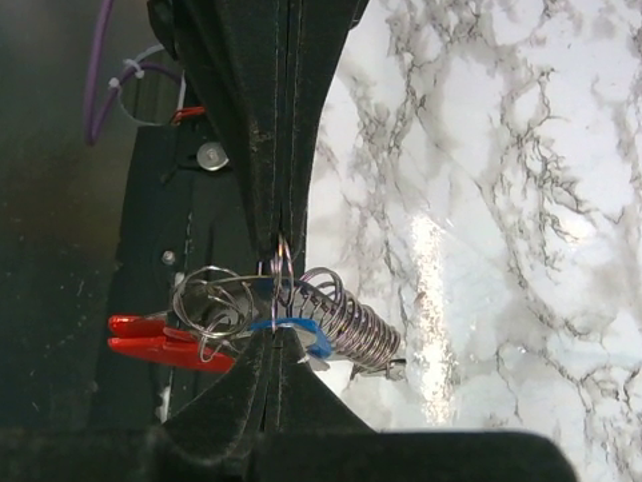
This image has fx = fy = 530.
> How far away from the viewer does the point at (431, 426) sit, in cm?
37.3 cm
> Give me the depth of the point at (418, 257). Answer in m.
0.428 m
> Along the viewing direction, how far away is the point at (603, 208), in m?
0.436 m
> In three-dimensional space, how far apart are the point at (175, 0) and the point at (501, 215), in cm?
34.6 cm
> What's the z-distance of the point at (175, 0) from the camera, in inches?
6.0 in
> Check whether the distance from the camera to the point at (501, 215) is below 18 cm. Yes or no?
No
